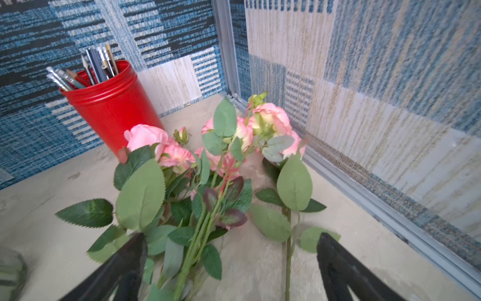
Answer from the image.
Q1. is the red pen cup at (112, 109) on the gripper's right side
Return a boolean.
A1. False

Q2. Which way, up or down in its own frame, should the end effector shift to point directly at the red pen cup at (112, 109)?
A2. Up.

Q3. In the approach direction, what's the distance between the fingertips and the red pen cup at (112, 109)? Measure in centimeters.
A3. Roughly 20.0cm.

